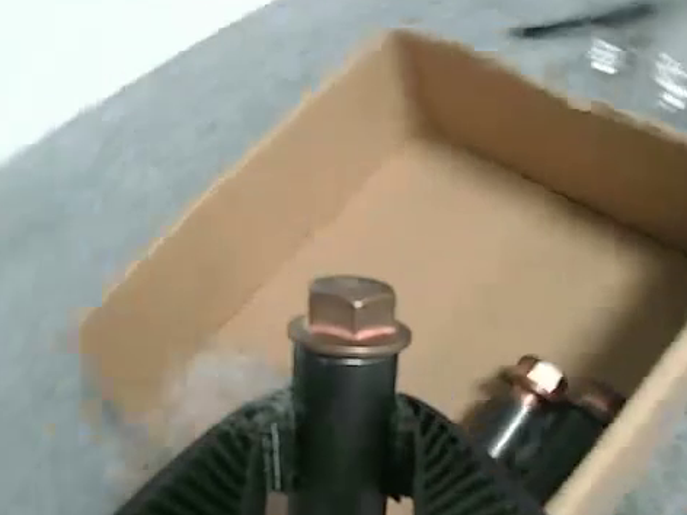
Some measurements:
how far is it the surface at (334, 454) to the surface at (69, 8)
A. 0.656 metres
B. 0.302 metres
B. 0.302 metres
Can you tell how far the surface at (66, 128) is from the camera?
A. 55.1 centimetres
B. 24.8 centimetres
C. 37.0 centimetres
C. 37.0 centimetres
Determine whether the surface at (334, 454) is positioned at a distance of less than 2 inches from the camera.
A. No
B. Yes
A. No
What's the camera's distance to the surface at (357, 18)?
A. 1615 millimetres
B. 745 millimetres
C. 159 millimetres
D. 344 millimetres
D. 344 millimetres
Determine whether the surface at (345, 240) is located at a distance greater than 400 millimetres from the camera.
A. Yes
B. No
B. No
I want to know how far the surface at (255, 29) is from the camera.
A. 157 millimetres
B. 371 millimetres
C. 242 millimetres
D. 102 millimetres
B. 371 millimetres
